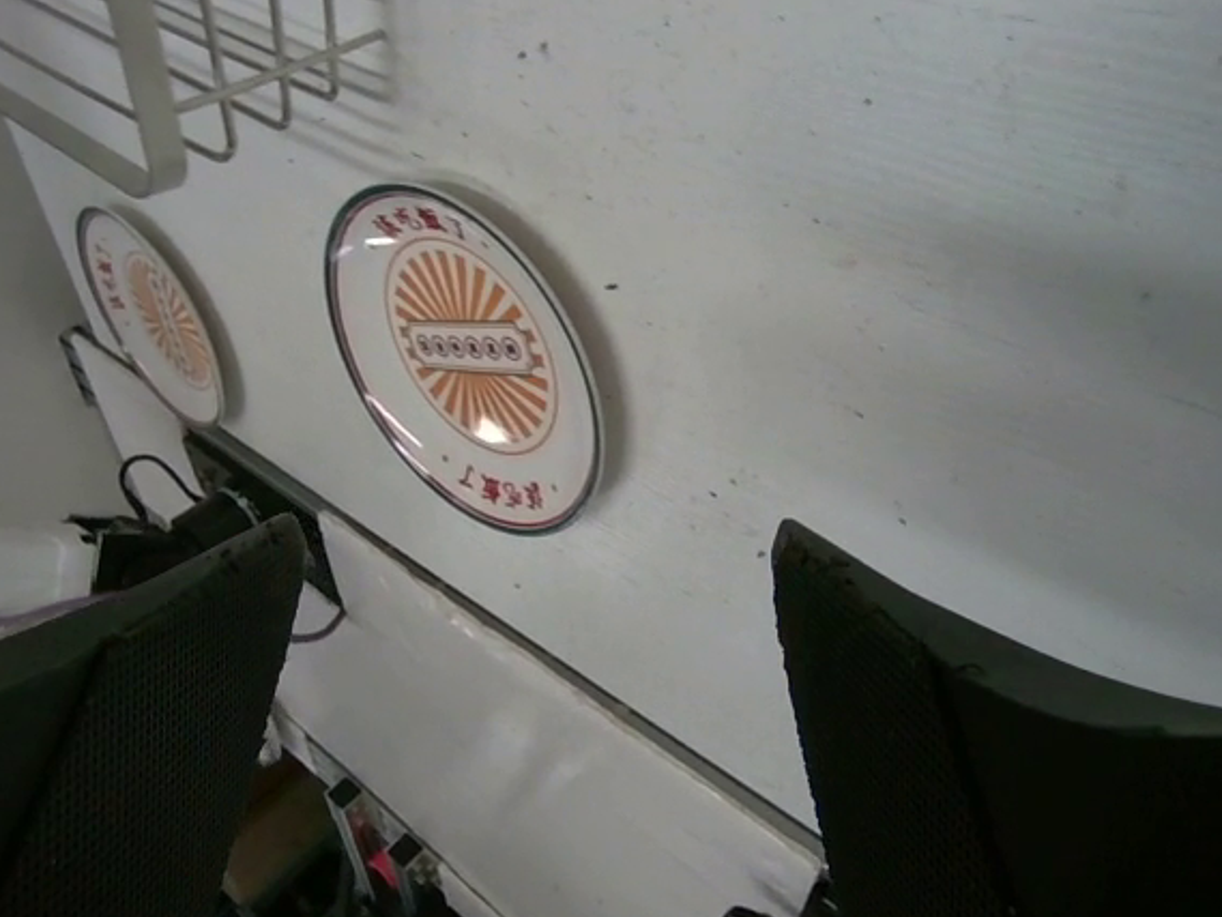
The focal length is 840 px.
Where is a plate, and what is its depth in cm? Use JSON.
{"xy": [464, 355], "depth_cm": 40.3}
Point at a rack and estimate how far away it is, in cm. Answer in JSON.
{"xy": [125, 37], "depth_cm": 24.9}
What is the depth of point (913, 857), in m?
0.088
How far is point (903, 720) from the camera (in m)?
0.091
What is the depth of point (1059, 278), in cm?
22.0
